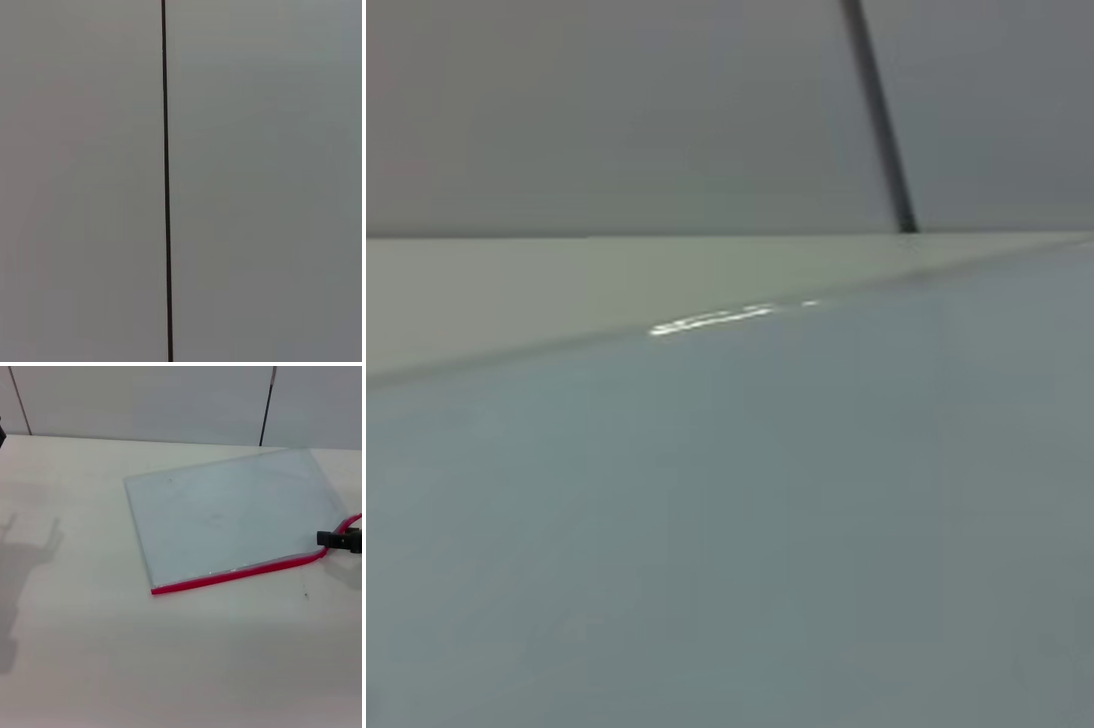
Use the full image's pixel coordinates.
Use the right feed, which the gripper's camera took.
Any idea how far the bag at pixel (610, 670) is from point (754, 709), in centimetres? 3.6 cm
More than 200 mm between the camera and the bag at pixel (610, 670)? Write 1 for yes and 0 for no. 1
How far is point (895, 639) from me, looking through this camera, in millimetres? Looks like 303 mm.
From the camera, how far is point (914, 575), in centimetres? It's 31.4 cm away.
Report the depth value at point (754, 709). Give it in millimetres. About 300 mm.
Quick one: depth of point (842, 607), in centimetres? Point (842, 607) sits about 31.3 cm away.
